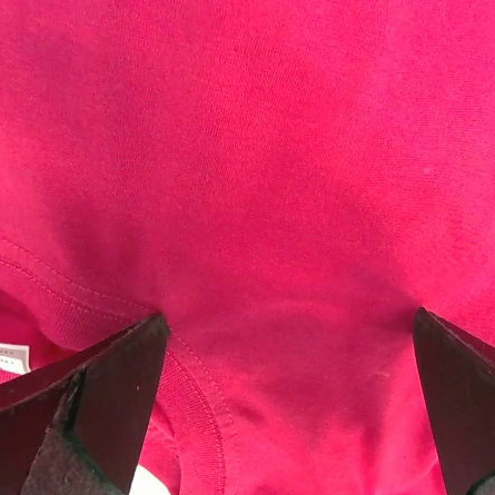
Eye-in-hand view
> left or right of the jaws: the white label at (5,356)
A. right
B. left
B
